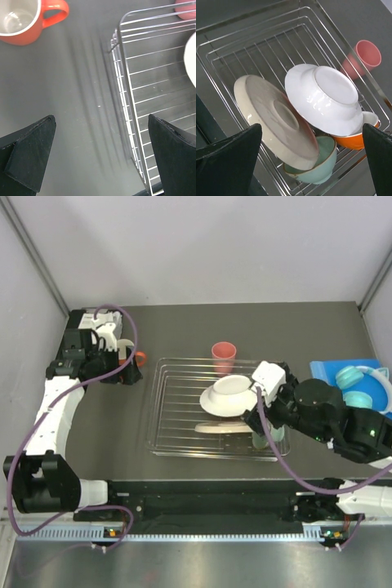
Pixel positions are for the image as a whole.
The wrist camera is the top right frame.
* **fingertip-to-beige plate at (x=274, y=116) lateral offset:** 0.061 metres left
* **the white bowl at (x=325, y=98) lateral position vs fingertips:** 0.021 metres right
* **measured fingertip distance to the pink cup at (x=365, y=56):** 0.376 metres
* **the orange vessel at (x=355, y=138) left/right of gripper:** Right
